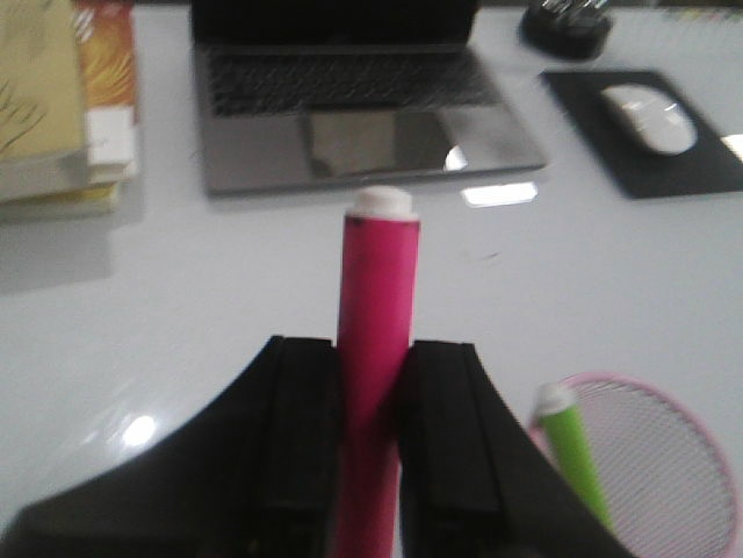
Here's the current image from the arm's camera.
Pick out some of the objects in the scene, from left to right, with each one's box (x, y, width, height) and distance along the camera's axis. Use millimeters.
- book: [0, 0, 89, 201], 358 mm
- book: [0, 0, 138, 222], 517 mm
- gray laptop: [192, 0, 352, 194], 542 mm
- green marker: [536, 384, 76, 146], 239 mm
- black mouse pad: [542, 71, 201, 127], 566 mm
- white computer mouse: [601, 84, 97, 72], 568 mm

